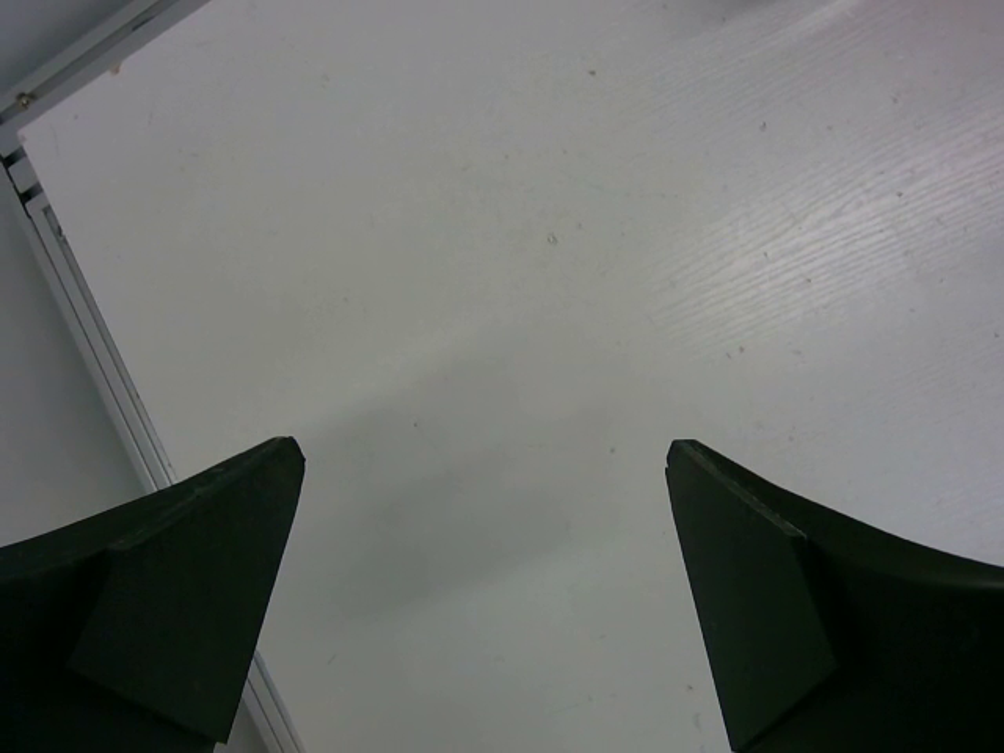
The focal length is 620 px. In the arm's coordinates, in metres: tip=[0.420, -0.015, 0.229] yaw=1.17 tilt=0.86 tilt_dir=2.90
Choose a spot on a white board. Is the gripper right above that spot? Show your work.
White board: pixel (482, 247)
Where the gripper would land: (566, 398)
Gap right in the picture ≈ -0.051 m
Gap up in the picture ≈ 0.092 m
Picture right, in the arm's axes = (cos(yaw), sin(yaw)) = (cos(1.17), sin(1.17)) = (0.390, 0.921)
Picture up, in the arm's axes = (-sin(yaw), cos(yaw)) = (-0.921, 0.390)
Move = gap right * picture right + gap up * picture up = -0.051 * (0.390, 0.921) + 0.092 * (-0.921, 0.390) = (-0.105, -0.011) m
New position = tip + move = (0.420, -0.015) + (-0.105, -0.011) = (0.315, -0.026) m
Length of the move = sqrt((-0.105)^2 + (-0.011)^2) = 0.106 m
Lined up (within 0.02 m)? 0.106 >= 0.02, so no
